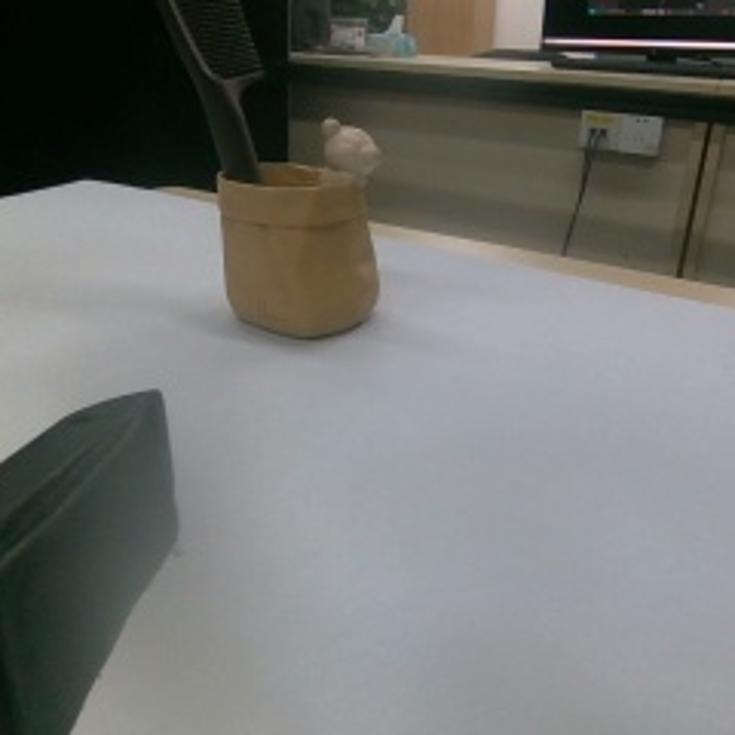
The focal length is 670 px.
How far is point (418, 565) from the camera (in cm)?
20.7
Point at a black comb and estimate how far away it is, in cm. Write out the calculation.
Pixel: (200, 38)
Edges: (200, 94), (260, 71)
Size in pixels = sqrt((260 - 200)^2 + (94 - 71)^2) = 64 px
Actual size ≈ 3.2 cm
Distance from the camera = focal length * actual size / size in pixels = 670 * 3.2 / 64 = 33.5 cm
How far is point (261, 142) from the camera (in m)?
1.45
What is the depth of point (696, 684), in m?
0.17
